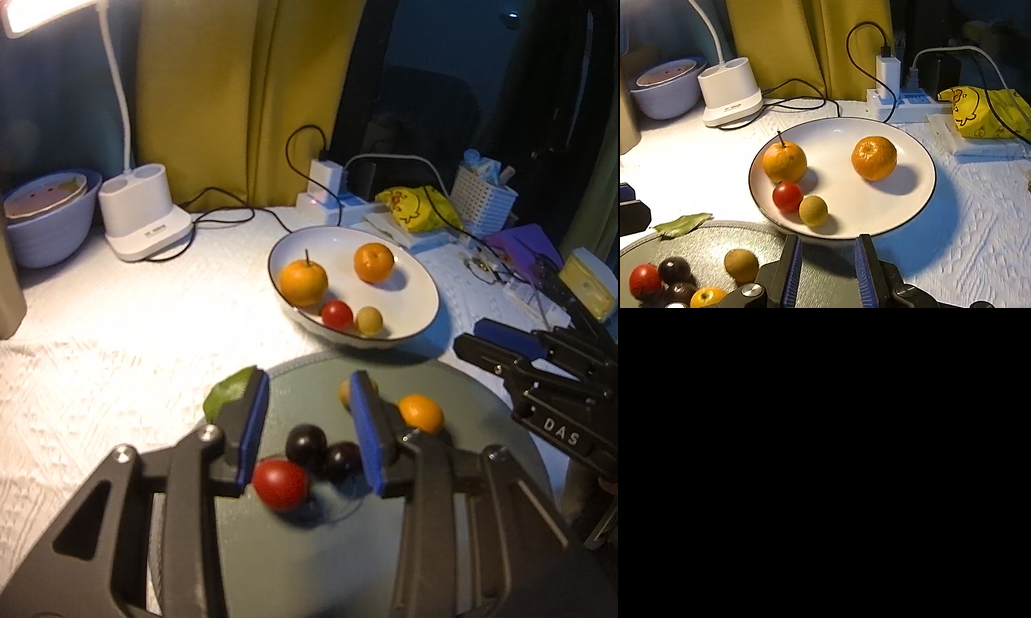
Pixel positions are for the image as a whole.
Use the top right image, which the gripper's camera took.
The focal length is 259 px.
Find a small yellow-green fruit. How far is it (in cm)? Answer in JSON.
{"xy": [813, 210], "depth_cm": 20.5}
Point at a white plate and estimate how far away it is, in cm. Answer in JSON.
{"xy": [911, 156], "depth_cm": 26.4}
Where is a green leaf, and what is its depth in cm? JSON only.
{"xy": [683, 225], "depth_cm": 22.2}
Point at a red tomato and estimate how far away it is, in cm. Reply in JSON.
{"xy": [644, 280], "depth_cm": 14.8}
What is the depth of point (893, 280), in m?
0.089
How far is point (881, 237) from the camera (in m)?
0.210
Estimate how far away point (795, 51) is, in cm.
37.3
